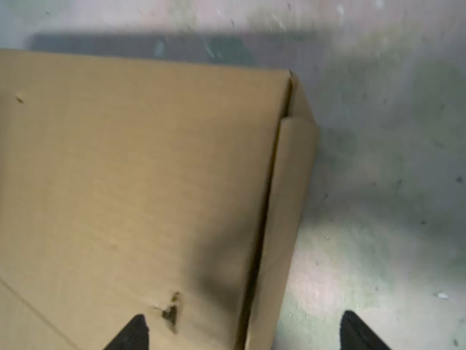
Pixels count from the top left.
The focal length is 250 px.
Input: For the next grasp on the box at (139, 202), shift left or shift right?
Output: For alignment with the box, the direction of travel is left.
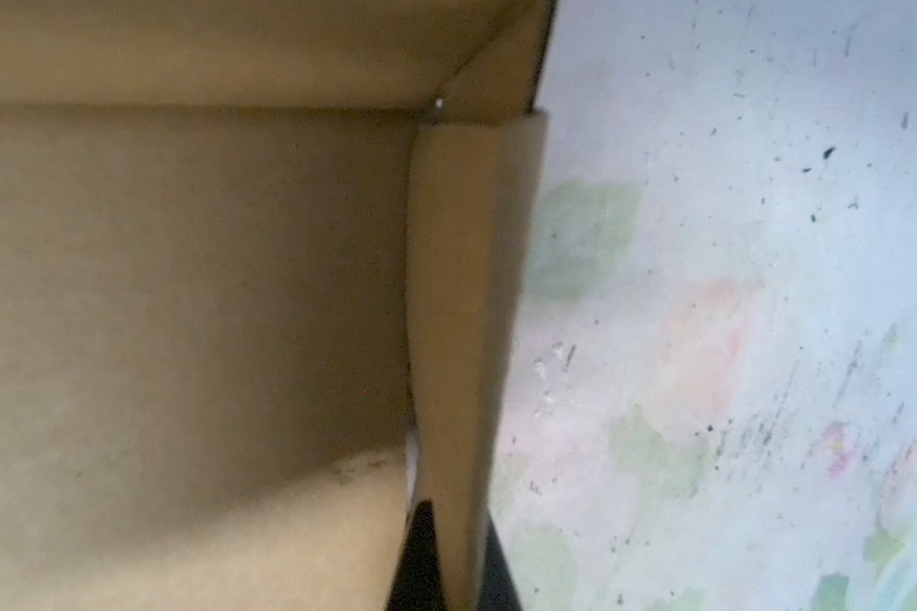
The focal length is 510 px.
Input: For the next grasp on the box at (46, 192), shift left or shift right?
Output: For alignment with the box, the direction of travel is left.
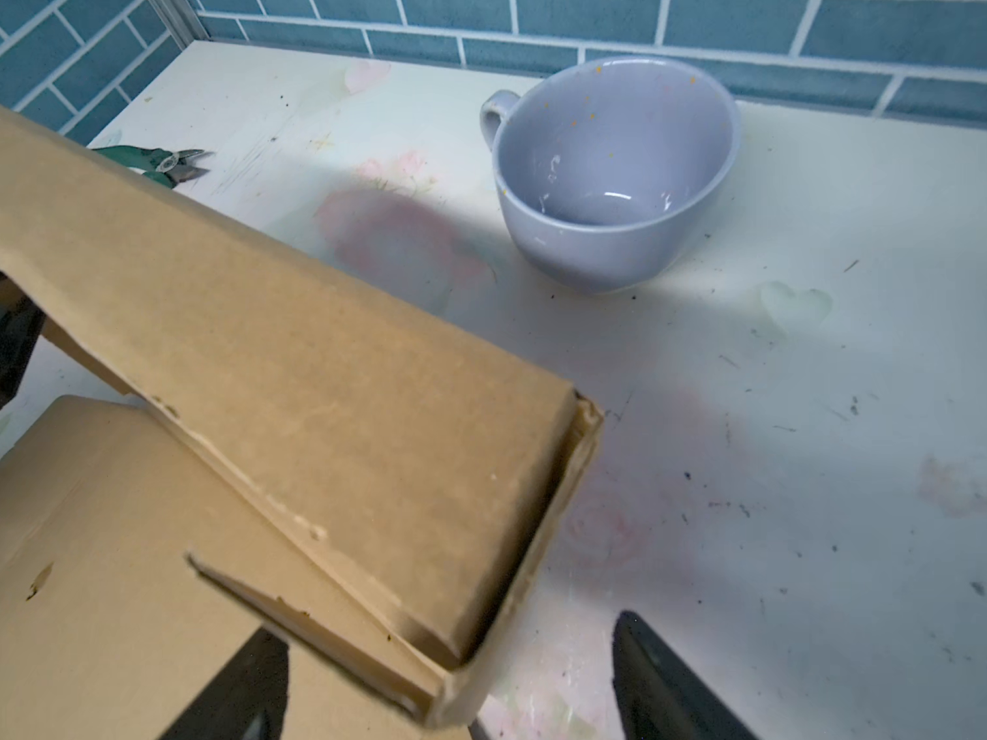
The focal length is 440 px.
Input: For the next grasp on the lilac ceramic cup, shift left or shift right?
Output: For alignment with the lilac ceramic cup, the direction of travel is right.
